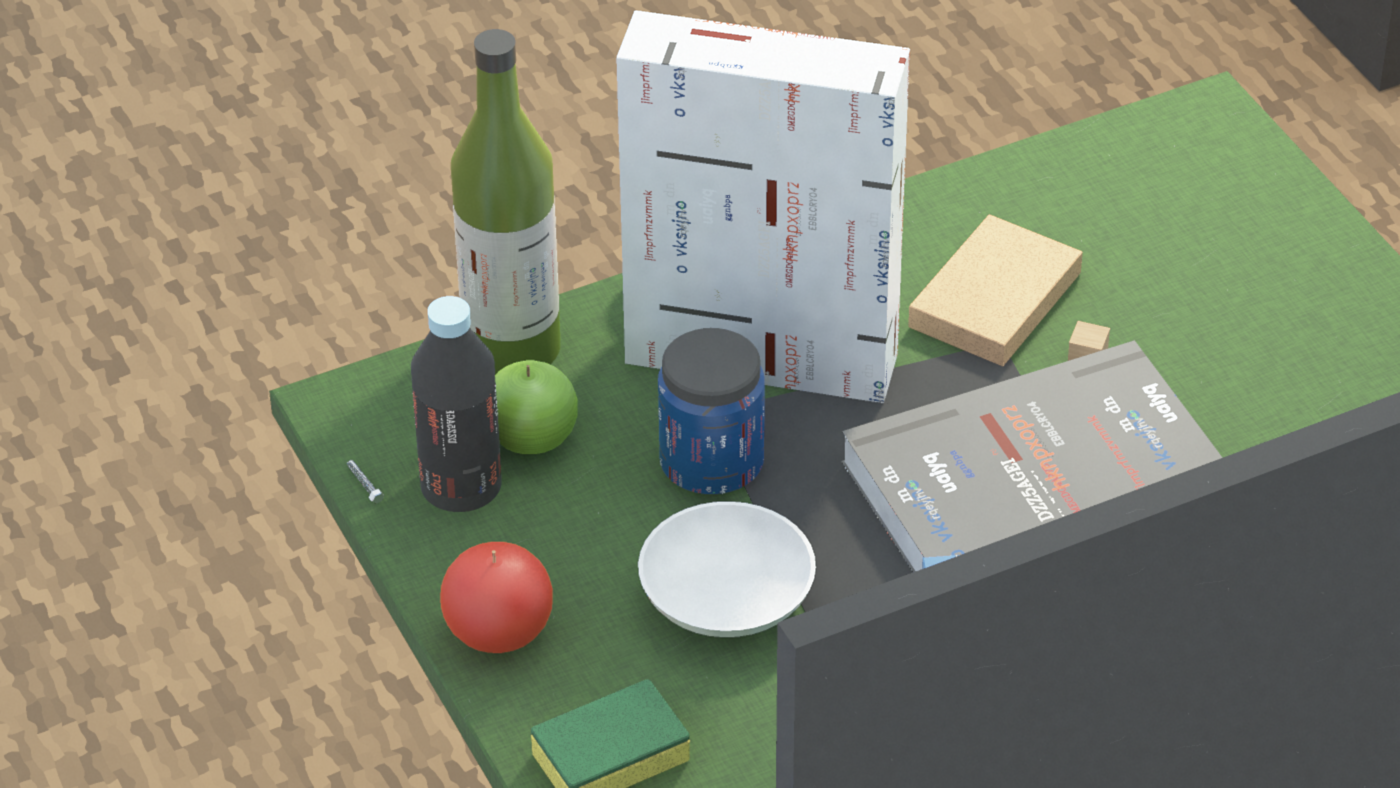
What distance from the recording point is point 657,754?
263.6 cm

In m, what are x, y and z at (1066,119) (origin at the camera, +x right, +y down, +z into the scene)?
(0.431, -0.323, 4.489)

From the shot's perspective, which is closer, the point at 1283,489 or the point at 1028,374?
the point at 1283,489

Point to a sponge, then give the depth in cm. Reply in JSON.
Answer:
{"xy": [612, 740], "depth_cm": 263.6}

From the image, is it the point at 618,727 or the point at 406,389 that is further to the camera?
the point at 406,389

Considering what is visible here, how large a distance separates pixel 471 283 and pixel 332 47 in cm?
176.7

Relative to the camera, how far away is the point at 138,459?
4093 millimetres

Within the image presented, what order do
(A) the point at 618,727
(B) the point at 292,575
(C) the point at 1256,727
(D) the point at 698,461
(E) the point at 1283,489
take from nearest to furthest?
(E) the point at 1283,489, (C) the point at 1256,727, (A) the point at 618,727, (D) the point at 698,461, (B) the point at 292,575

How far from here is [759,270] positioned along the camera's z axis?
112.04 inches

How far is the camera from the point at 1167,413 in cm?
285.6

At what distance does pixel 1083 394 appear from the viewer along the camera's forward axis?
287.1 cm

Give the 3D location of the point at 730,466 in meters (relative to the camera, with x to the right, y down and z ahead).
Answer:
(0.023, 0.054, 2.819)

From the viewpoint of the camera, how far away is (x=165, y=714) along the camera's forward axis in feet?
12.57

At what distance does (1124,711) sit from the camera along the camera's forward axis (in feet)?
6.93

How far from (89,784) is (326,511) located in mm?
428

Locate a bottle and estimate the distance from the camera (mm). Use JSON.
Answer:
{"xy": [455, 412], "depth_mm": 2762}

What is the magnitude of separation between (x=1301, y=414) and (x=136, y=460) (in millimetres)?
1596

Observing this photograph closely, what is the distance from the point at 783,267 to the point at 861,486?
0.17 metres

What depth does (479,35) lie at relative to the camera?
2760mm
